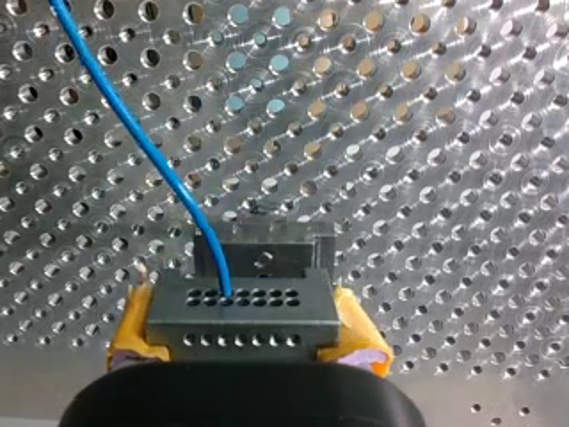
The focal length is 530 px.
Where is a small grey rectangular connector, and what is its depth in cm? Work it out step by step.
Location: (271, 324)
Edges: (148, 316), (336, 314)
Span in pixels = √((336 − 148)² + (316 − 314)²) = 188 px
Physical span ≈ 4.1 cm
Distance = focal length × physical span ÷ span in pixels = 530 × 4.1 ÷ 188 = 11.6 cm
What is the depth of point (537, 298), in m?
0.30
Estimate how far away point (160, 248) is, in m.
0.30
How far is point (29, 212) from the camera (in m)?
0.29
